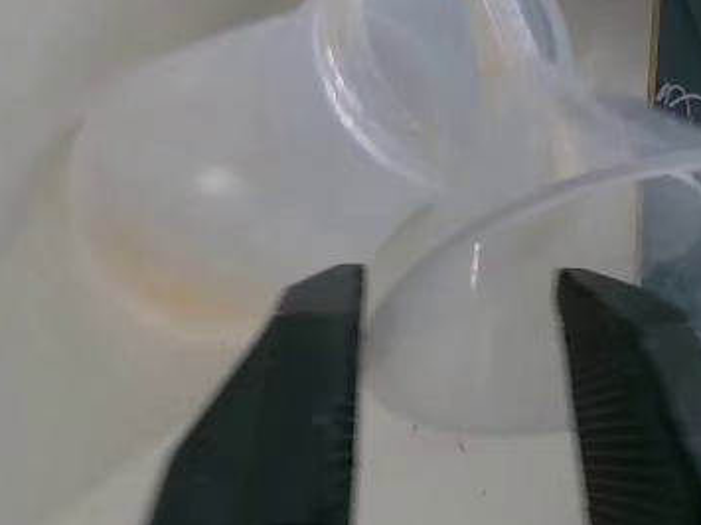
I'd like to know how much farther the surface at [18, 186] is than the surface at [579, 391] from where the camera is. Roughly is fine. About 5 in.
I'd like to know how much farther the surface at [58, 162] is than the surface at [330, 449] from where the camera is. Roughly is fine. About 6 in.
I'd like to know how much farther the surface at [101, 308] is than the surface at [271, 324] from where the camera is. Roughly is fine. About 5 in.
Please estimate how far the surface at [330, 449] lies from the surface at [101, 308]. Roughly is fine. About 7 in, straight-line.
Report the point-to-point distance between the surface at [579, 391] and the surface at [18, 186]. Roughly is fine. Roughly 7 in in a straight line.
